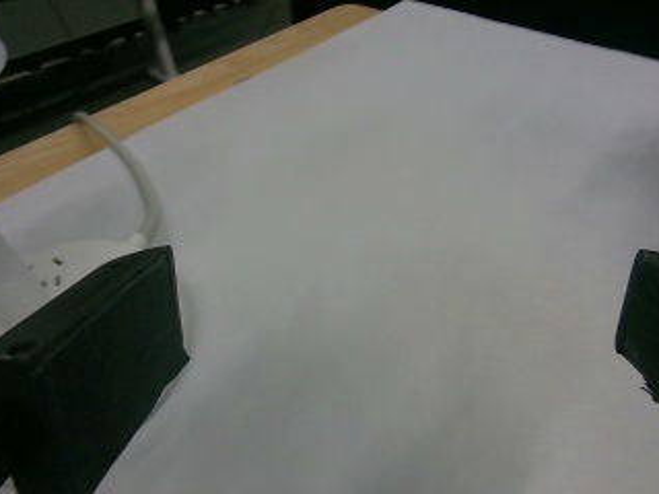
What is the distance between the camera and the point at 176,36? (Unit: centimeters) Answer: 199.6 cm
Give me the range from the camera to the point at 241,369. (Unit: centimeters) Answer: 22.1 cm
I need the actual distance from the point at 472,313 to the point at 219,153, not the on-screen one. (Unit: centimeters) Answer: 22.6 cm
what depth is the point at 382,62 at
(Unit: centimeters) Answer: 44.9 cm
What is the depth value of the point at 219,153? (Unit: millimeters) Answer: 351 mm
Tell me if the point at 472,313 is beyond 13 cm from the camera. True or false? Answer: True
